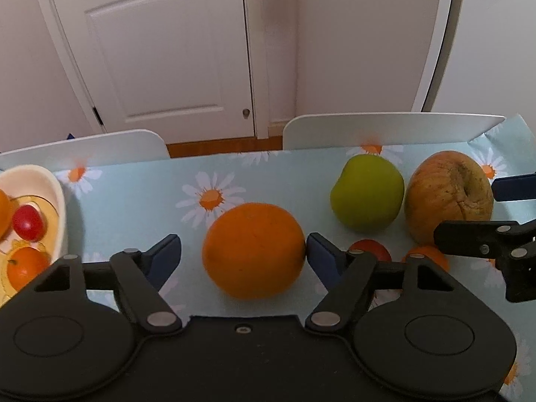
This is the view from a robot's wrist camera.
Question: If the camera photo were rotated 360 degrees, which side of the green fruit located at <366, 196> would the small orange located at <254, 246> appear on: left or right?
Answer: left

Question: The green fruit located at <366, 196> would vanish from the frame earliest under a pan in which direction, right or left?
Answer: left

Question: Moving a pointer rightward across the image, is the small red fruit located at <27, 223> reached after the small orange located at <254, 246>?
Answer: no

